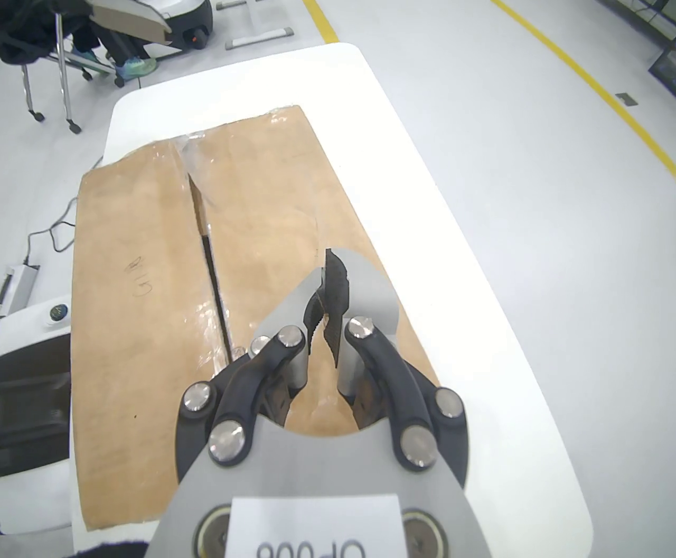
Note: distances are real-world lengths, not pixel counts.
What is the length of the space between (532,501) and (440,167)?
1236mm

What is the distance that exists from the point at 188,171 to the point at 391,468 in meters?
0.27

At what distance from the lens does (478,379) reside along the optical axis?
294 millimetres

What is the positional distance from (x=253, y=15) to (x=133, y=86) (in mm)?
1047

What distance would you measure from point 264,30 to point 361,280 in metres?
2.44

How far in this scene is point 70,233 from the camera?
3.897ft

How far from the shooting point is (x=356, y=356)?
8.3 cm

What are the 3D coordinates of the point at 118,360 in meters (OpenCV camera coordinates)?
(-0.147, 0.064, 0.173)

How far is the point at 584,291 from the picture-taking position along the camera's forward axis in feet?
3.00

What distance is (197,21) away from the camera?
1521 millimetres

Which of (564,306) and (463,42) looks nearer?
(564,306)

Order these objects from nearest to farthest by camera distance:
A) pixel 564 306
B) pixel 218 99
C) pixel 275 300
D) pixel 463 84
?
pixel 275 300 < pixel 218 99 < pixel 564 306 < pixel 463 84

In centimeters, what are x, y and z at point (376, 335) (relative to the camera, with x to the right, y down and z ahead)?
(1.6, 2.2, 8.3)

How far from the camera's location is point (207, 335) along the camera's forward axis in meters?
0.17

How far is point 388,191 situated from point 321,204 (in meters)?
0.23

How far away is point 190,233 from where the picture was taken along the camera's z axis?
8.21 inches

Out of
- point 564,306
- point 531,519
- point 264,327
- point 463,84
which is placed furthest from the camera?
point 463,84

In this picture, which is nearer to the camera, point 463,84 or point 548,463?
point 548,463

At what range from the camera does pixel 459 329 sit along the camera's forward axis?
317 millimetres

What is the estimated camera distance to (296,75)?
53.7cm

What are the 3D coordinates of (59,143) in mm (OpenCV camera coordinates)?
(-1642, -780, 1434)

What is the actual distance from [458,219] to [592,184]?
2.378ft

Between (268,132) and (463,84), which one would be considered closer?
(268,132)
